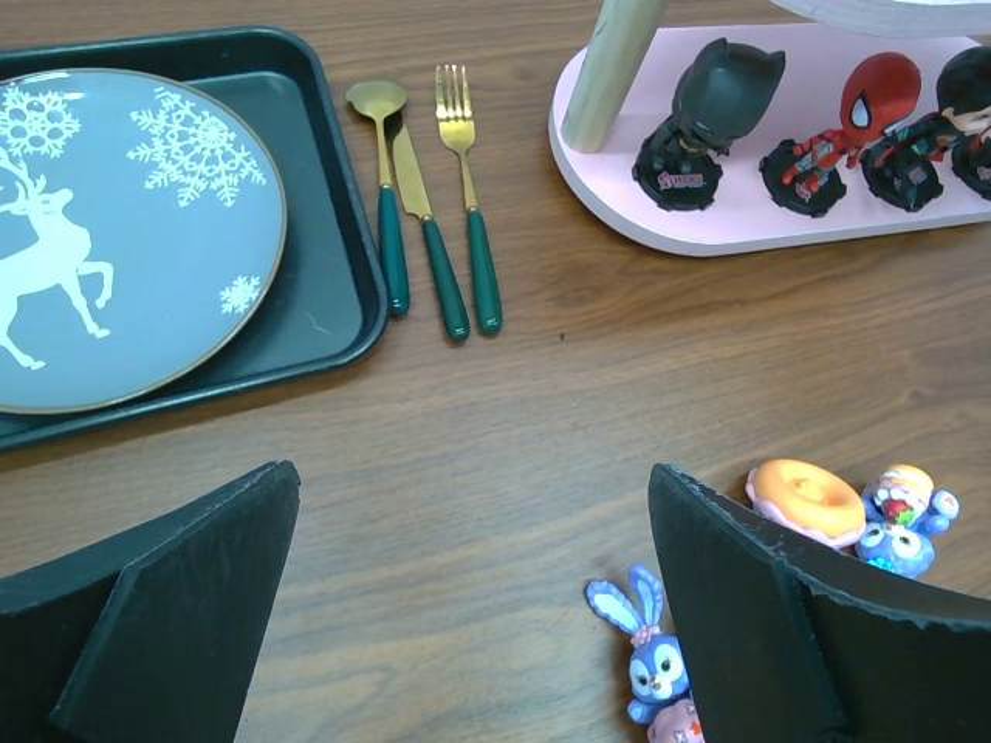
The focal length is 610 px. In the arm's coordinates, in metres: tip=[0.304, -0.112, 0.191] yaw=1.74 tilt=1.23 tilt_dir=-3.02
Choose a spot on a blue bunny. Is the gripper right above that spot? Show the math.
Blue bunny: pixel (658, 677)
Where the gripper would land: (442, 550)
Error right in the picture: about 0.099 m
Error up in the picture: about -0.058 m
Picture right, in the arm's axes = (cos(yaw), sin(yaw)) = (cos(1.74), sin(1.74)) = (-0.168, 0.986)
Picture up, in the arm's axes = (-sin(yaw), cos(yaw)) = (-0.986, -0.168)
Move = error right * picture right + error up * picture up = 0.099 * (-0.168, 0.986) + (-0.058) * (-0.986, -0.168) = (0.041, 0.107) m
New position = tip + move = (0.304, -0.112) + (0.041, 0.107) = (0.345, -0.005) m
Distance to move = sqrt(0.041^2 + 0.107^2) = 0.115 m
Lined up (within 0.02 m)? 0.115 >= 0.02, so no
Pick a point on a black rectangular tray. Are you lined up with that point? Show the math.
Black rectangular tray: pixel (318, 321)
Where the gripper would land: (442, 550)
Error right in the picture: about -0.075 m
Error up in the picture: about 0.124 m
Picture right, in the arm's axes = (cos(yaw), sin(yaw)) = (cos(1.74), sin(1.74)) = (-0.168, 0.986)
Picture up, in the arm's axes = (-sin(yaw), cos(yaw)) = (-0.986, -0.168)
Move = error right * picture right + error up * picture up = -0.075 * (-0.168, 0.986) + 0.124 * (-0.986, -0.168) = (-0.110, -0.095) m
New position = tip + move = (0.304, -0.112) + (-0.110, -0.095) = (0.194, -0.207) m
Distance to move = sqrt((-0.110)^2 + (-0.095)^2) = 0.145 m
Lined up (within 0.02 m)? 0.145 >= 0.02, so no
